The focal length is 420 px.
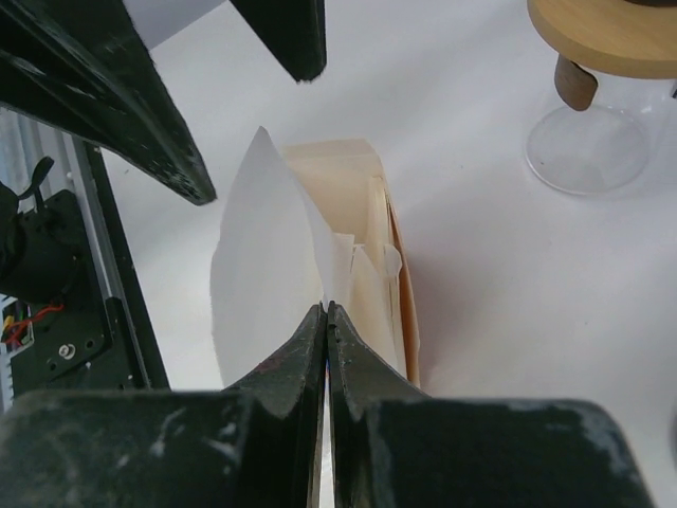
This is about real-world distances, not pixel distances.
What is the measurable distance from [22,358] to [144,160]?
1.268 feet

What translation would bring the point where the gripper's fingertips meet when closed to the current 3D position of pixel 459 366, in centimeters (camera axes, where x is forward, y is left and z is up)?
(13.8, -8.8, -5.6)

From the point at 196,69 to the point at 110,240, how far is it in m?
0.218

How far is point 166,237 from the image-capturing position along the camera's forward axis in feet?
1.307

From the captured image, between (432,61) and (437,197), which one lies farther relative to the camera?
(432,61)

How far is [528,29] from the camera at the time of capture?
0.370m

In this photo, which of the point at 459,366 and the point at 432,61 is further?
the point at 432,61

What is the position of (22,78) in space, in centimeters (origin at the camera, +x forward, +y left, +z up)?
(9.5, 7.3, 4.1)

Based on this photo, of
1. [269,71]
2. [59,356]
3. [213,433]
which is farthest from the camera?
[269,71]

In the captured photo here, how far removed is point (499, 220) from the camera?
31.6 centimetres

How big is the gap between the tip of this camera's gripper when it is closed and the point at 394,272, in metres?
0.074

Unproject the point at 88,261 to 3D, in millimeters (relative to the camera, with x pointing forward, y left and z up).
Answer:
(404, 246, -4)

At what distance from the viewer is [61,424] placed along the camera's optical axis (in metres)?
0.032

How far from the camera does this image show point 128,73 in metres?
0.076

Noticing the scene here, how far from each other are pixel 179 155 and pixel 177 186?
0.058 ft

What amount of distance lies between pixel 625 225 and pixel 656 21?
15.1cm

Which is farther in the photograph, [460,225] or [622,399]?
[460,225]

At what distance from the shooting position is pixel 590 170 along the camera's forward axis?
0.310 meters

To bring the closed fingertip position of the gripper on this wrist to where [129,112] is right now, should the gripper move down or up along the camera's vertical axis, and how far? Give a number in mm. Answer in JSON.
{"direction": "up", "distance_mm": 52}

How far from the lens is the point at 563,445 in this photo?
0.031 m

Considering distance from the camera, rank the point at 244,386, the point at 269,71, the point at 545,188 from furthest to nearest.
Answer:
1. the point at 269,71
2. the point at 545,188
3. the point at 244,386

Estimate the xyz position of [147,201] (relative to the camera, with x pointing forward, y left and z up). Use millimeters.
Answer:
(421, 195, 57)

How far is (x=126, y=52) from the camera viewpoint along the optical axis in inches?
2.89

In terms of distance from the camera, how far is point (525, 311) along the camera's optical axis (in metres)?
0.288

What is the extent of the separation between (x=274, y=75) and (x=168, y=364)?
305 mm

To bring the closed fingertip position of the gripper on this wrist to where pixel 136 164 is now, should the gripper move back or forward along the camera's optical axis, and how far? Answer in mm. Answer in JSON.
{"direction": "back", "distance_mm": 36}
